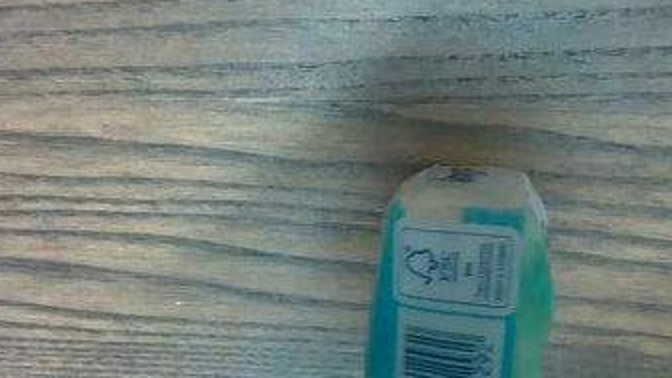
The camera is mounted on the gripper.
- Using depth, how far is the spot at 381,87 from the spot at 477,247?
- Around 6 centimetres, point to point.
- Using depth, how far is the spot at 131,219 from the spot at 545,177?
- Around 10 centimetres, point to point.
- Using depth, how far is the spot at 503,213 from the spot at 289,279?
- Around 7 centimetres, point to point.
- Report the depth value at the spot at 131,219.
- About 16 centimetres from the camera.
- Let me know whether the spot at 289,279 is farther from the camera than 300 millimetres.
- nope
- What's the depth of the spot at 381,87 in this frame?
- The spot at 381,87 sits about 15 centimetres away.
